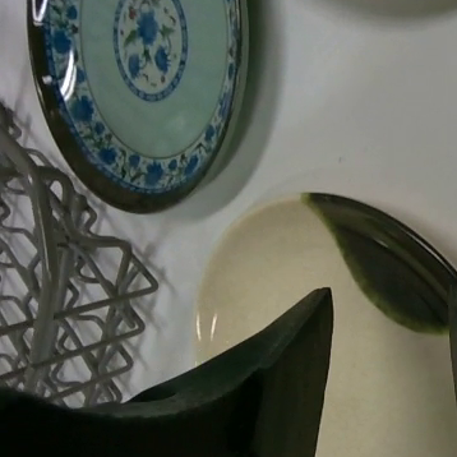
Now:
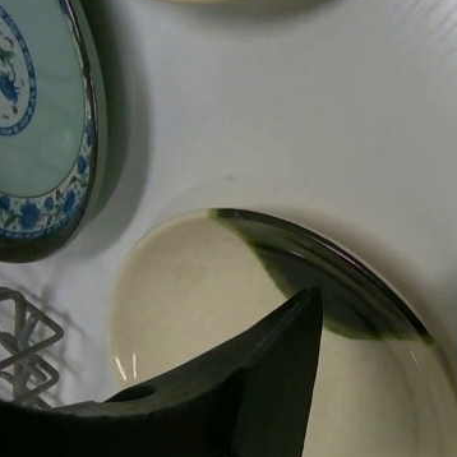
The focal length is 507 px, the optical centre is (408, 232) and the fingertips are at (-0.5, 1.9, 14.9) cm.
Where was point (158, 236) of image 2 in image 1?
[254, 215]
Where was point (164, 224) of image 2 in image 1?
[262, 204]
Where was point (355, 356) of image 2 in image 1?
[418, 351]
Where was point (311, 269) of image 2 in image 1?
[391, 259]
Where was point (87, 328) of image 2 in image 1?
[178, 288]
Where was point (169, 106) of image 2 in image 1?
[299, 88]
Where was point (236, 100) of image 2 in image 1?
[360, 88]
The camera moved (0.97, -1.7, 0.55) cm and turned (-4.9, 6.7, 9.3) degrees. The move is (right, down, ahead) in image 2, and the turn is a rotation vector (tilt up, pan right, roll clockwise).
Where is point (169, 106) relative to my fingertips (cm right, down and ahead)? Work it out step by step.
In image 1: (299, 88)
Lens distortion: small
Corrected for the turn = (299, 88) rotated by (4.9, -6.7, -9.3) degrees = (204, 60)
Shift in y = 60 - 106 = -46 px
Pixels from centre = 60 - 232 = -172 px
Depth = (focal length · move down - pixels from centre · move ahead) / shift = (507 · (-1.7) - (-172) · 0.55) / (-46) = (-861.9 - (-94.6)) / (-46) = -767.3 / (-46) = 16.7 cm
Right of the camera = (x - centre x) · depth / focal length = (169 - 408) · 16.7 / 507 = -7.9 cm
Down from the camera = (y - centre y) · depth / focal length = (106 - 232) · 16.7 / 507 = -4.2 cm
Offset = (right, down, depth) - fingertips = (-7.9, -4.2, 16.7) - (-0.5, 1.9, 14.9) = (-7.4, -6.1, 1.8) cm
Would the fingertips close on that exact spot? no
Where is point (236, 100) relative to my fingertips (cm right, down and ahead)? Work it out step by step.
In image 1: (360, 88)
Lens distortion: small
Corrected for the turn = (360, 88) rotated by (4.9, -6.7, -9.3) degrees = (270, 52)
Shift in y = 52 - 100 = -48 px
Pixels from centre = 52 - 232 = -180 px
Depth = (focal length · move down - pixels from centre · move ahead) / shift = (507 · (-1.7) - (-180) · 0.55) / (-48) = (-861.9 - (-99)) / (-48) = -762.9 / (-48) = 15.9 cm
Right of the camera = (x - centre x) · depth / focal length = (236 - 408) · 15.9 / 507 = -5.4 cm
Down from the camera = (y - centre y) · depth / focal length = (100 - 232) · 15.9 / 507 = -4.1 cm
Offset = (right, down, depth) - fingertips = (-5.4, -4.1, 15.9) - (-0.5, 1.9, 14.9) = (-4.9, -6.0, 1.0) cm
Would the fingertips close on that exact spot? no
